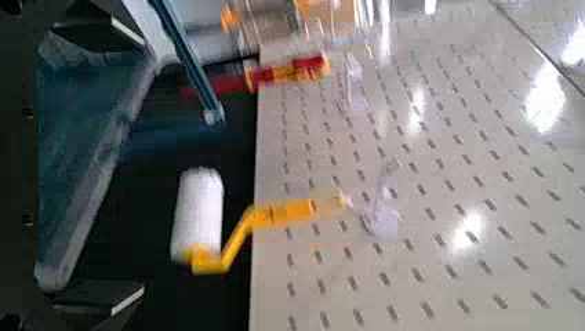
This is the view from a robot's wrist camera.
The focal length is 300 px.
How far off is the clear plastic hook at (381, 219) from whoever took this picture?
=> 30.0 centimeters.
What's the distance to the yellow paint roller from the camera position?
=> 26.1 centimeters.
